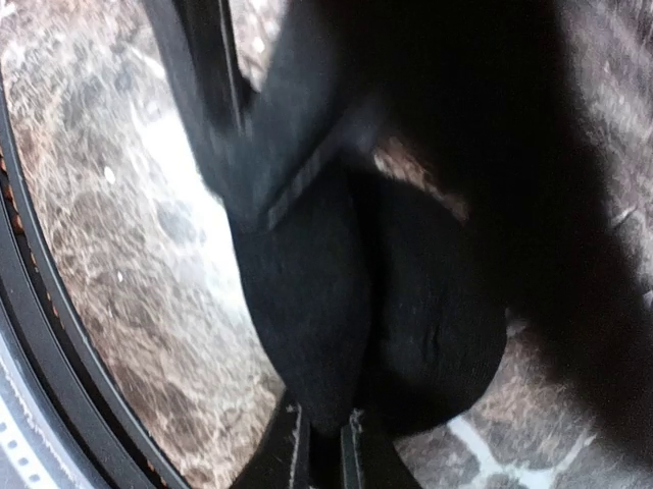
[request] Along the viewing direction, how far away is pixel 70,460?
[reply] Approx. 11.2 cm
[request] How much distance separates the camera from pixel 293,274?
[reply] Approx. 6.8 cm
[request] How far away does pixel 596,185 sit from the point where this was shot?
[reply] Approx. 7.8 cm
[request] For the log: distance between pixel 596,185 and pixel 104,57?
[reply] Approx. 16.3 cm
